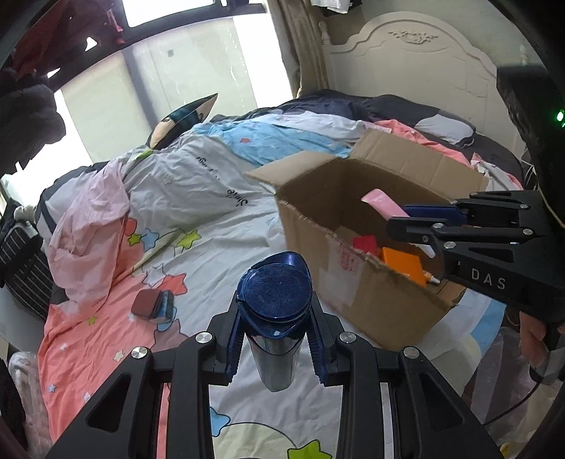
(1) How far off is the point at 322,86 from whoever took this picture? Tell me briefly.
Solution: I'd say 134 centimeters.
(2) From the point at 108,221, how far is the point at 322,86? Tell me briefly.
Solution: They're about 167 centimeters apart.
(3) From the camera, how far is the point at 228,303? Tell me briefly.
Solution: Roughly 37 centimeters.
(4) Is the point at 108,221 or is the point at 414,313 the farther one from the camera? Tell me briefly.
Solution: the point at 108,221
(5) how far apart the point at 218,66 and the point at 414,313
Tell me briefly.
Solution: Estimated: 153 centimeters.
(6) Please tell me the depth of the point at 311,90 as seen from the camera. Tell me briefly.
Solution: Roughly 131 centimeters.
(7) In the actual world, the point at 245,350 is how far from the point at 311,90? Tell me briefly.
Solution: I get 167 centimeters.
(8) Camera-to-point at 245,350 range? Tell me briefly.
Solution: That's 30 centimeters.
